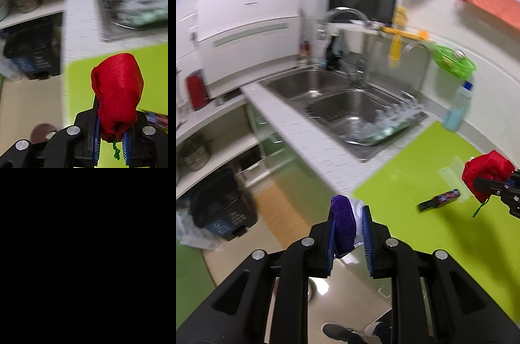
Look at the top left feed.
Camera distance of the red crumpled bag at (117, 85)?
It's 7.6 centimeters away.
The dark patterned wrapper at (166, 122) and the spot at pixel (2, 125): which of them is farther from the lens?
The spot at pixel (2, 125) sits farther back.
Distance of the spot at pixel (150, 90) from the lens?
28.1 centimeters from the camera.
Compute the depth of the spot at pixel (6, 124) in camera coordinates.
Approximately 126.5 centimeters.
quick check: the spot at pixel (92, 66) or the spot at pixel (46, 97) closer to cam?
the spot at pixel (92, 66)
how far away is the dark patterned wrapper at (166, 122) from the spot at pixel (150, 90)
The distance is about 7.2 centimeters.
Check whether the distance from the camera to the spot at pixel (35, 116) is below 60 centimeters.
No
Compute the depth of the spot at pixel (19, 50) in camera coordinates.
110.0 centimeters, roughly.
